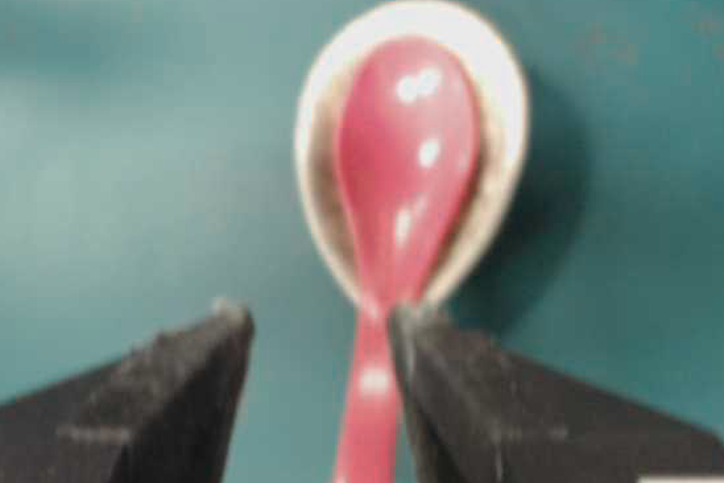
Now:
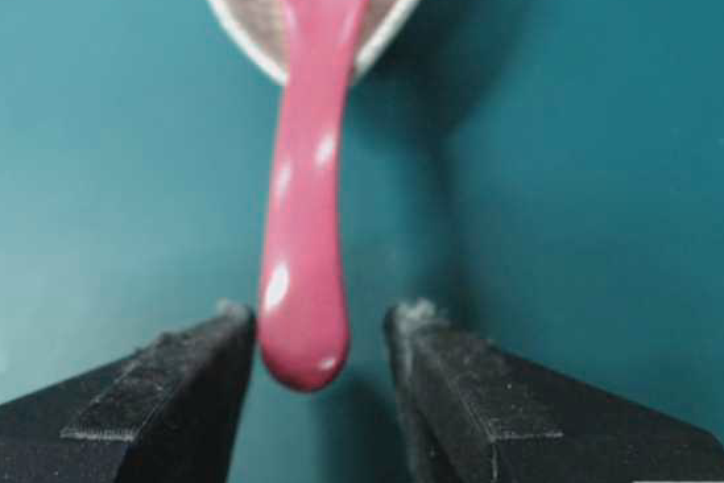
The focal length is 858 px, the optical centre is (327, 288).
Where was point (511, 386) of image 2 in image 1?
on the gripper
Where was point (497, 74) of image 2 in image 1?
[545, 297]
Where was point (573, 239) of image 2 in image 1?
hidden
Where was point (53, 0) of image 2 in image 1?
[173, 149]
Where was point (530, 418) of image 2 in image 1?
on the gripper
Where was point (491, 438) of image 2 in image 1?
on the gripper
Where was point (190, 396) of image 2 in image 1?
on the gripper
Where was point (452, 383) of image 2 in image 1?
on the gripper
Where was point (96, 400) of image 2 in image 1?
on the gripper
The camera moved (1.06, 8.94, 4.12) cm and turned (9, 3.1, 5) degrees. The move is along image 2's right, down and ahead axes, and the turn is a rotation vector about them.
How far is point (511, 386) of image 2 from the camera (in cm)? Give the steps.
Match in image 1: it moves with the camera, so can't triangulate
Estimated depth ~ 10.4 cm
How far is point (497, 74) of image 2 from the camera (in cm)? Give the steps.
Match in image 1: (545, 297)
Lens distortion: small
Without the rotation = (545, 297) rotated by (-9, -3.1, -5) degrees = (504, 415)
Shift in y = 415 - 74 = 341 px
Pixels from centre = 415 - 288 = 127 px
Depth = (focal length * move down - pixels from centre * move ahead) / shift = (858 * 8.94 - 127 * 4.12) / 341 = (7670.52 - 523.24) / 341 = 7147.28 / 341 = 21.0 cm
